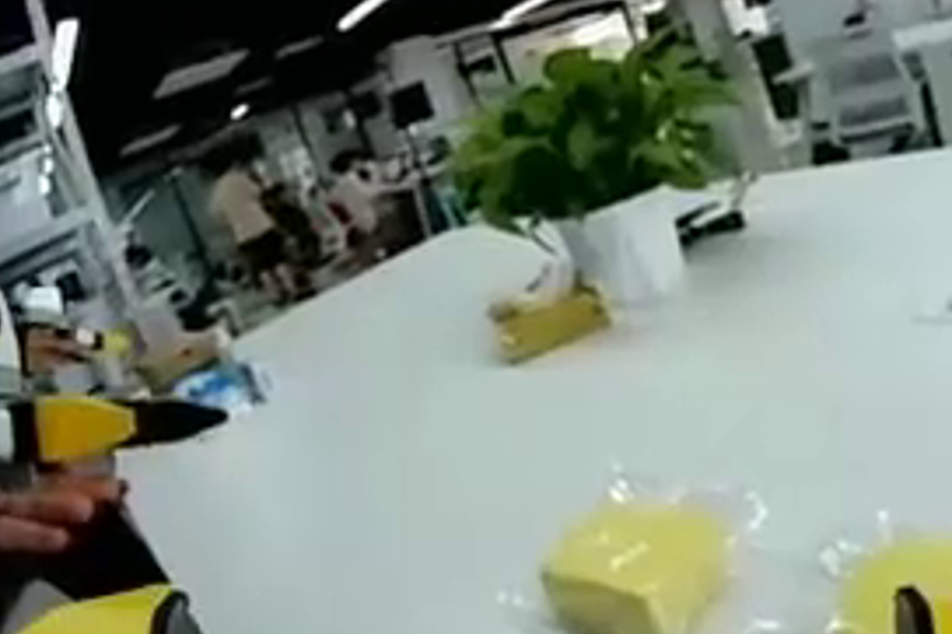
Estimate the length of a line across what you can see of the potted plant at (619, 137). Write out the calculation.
Real size ≈ 28.3 cm
Opposite edges: (558, 230), (680, 46)
Size in pixels = √((680 - 558)² + (230 - 46)²) = 221 px
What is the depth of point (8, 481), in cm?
30.8
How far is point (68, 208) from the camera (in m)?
2.09
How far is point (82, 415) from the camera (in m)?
0.26
